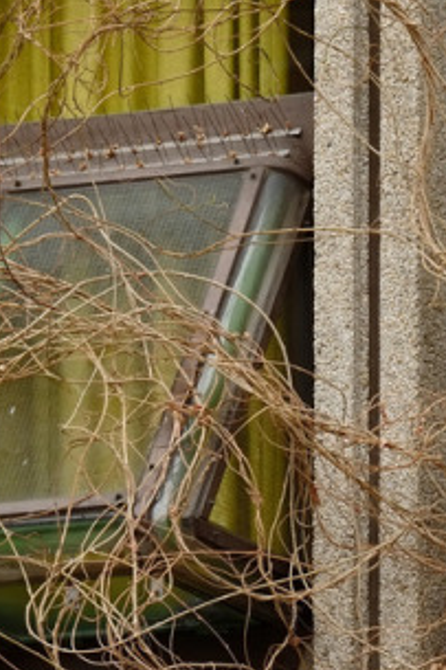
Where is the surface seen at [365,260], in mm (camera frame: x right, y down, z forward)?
(290, -152, 11723)

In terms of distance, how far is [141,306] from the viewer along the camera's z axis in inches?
449

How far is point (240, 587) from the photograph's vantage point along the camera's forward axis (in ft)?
37.1

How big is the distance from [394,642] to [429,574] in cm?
17

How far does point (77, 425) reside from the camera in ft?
38.2

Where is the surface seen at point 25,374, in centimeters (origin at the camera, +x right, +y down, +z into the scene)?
(-39, 8, 1148)

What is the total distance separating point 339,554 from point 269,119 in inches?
42.8

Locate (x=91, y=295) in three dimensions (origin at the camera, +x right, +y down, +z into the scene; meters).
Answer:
(-0.27, -0.08, 11.71)

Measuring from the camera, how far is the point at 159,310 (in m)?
11.4

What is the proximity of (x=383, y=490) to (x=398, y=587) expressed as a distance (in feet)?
0.65

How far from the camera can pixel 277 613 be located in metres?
11.6

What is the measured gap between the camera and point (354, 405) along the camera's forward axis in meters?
11.6

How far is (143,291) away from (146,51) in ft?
3.09

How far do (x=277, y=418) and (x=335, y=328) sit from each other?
0.23 meters

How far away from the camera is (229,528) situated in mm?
11515

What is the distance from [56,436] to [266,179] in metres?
0.71

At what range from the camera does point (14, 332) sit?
1135cm

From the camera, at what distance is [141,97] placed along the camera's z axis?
1247cm
